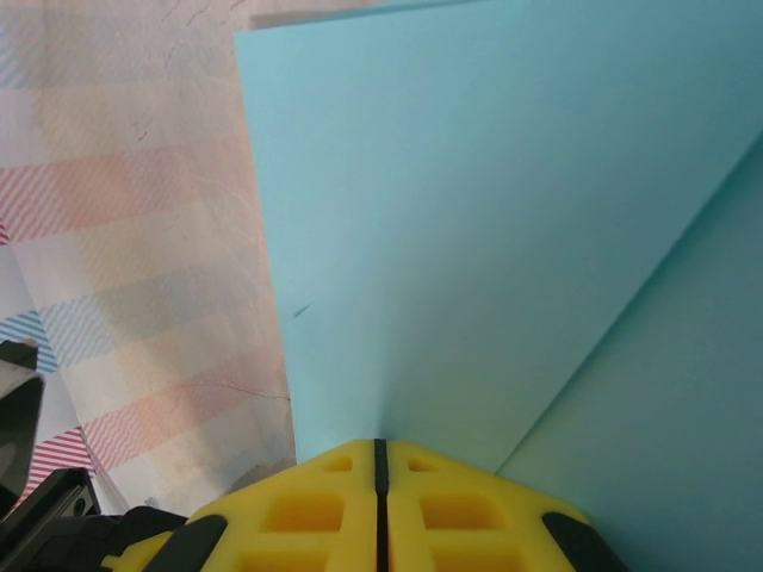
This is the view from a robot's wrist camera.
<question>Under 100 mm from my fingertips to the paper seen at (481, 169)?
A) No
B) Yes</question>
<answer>B)</answer>
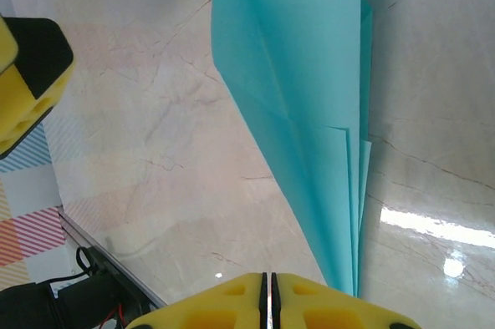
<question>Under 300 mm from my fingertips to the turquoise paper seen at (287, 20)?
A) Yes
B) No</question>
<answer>A)</answer>
